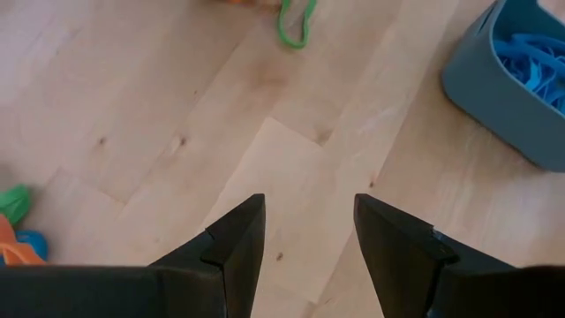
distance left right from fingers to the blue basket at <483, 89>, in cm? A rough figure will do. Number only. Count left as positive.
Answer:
-13
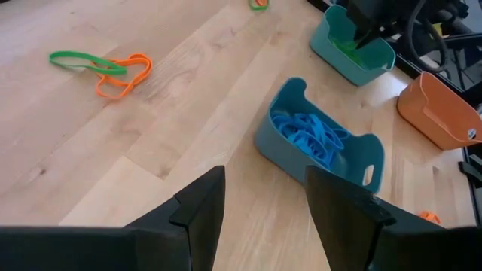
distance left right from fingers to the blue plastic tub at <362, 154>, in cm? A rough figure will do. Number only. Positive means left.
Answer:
-15
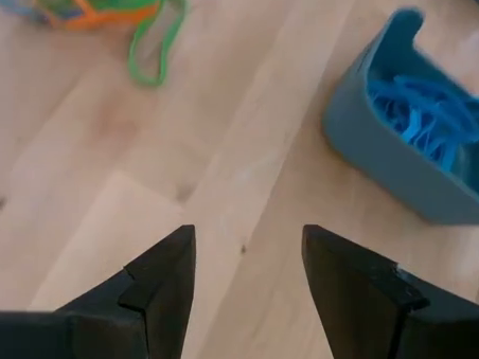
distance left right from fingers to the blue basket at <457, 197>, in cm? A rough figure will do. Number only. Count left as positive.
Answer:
-14
